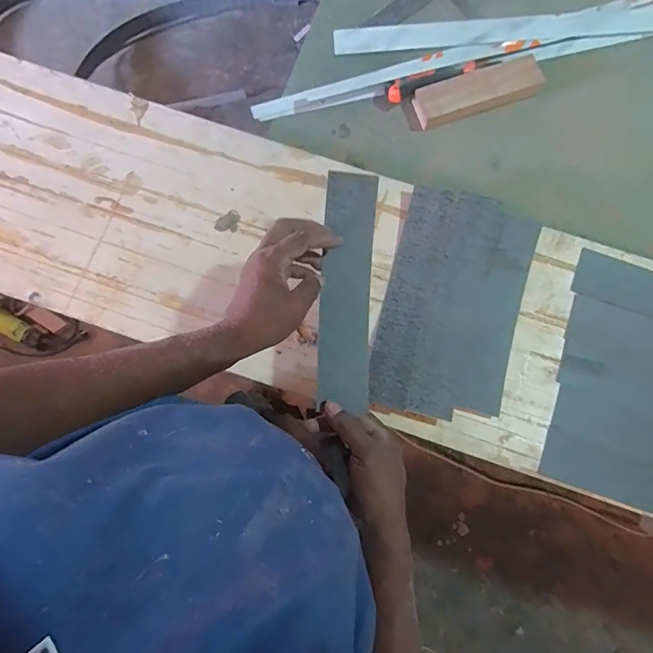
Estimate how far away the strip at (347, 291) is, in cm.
47.6
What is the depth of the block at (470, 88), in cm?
60.8
